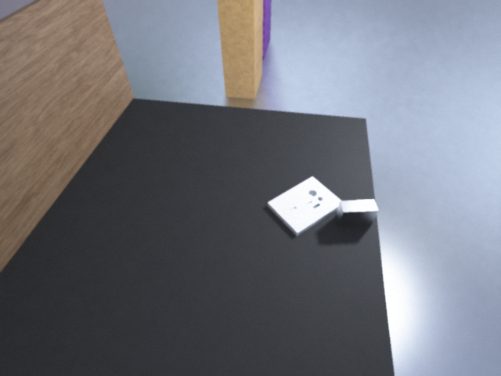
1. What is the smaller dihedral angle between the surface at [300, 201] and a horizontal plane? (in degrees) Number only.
0
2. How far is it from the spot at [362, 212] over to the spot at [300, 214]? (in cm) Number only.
19
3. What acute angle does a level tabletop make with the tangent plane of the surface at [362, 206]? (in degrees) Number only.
0
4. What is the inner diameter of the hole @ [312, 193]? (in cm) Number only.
3
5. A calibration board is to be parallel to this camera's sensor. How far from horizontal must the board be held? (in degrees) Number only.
42
